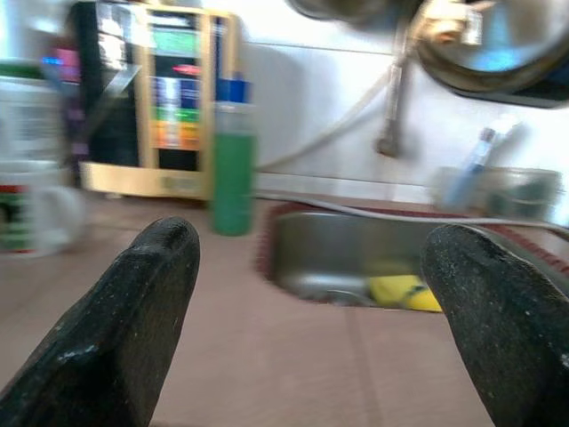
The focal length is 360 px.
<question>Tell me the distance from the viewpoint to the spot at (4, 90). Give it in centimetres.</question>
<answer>50 centimetres</answer>
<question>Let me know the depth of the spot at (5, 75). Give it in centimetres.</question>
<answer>50 centimetres</answer>
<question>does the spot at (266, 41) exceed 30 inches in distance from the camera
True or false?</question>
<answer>false</answer>
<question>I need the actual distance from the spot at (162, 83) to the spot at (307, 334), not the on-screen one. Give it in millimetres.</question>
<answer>391 millimetres</answer>
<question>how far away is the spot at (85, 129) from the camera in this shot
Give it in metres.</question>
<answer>0.53 metres</answer>
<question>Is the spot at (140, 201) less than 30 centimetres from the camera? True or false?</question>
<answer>false</answer>
